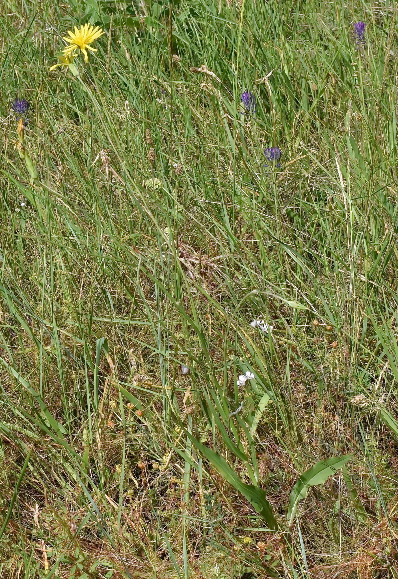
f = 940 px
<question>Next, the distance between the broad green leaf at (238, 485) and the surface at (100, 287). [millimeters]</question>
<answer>The distance is about 336 mm.</answer>
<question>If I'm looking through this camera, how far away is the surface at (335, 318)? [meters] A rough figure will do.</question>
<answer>About 1.06 m.</answer>
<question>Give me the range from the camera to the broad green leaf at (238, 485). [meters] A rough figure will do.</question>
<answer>About 0.92 m from the camera.</answer>
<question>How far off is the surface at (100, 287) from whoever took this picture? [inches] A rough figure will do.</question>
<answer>I'd say 45 in.</answer>
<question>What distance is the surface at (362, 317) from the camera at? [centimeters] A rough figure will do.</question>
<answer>It's 104 cm away.</answer>
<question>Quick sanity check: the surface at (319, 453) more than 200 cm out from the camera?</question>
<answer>No.</answer>
